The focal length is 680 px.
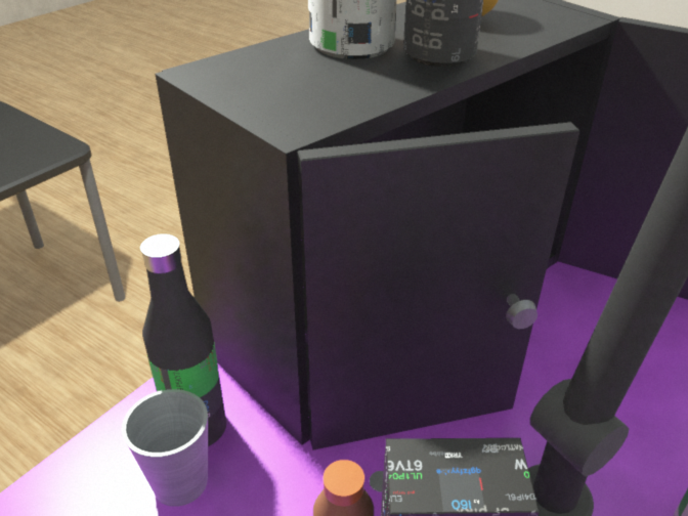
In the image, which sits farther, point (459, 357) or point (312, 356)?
point (459, 357)

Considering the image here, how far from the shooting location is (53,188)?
2.31m

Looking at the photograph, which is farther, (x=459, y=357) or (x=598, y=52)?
(x=598, y=52)

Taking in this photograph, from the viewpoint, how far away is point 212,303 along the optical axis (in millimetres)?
704

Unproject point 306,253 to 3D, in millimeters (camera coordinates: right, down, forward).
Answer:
(-29, -4, 522)

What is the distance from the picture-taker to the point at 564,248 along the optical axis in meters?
0.90

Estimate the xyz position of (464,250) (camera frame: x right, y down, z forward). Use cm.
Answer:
(10.0, -0.6, 55.8)

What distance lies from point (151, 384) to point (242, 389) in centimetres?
9.9

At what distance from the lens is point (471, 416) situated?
703 mm

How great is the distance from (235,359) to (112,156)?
1971 mm

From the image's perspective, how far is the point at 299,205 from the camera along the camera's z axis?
512 mm

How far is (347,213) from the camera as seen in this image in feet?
1.67

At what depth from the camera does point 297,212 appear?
51.4 cm

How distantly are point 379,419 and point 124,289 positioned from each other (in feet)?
4.60

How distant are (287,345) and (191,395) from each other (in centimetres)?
9.7

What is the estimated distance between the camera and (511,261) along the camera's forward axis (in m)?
0.58
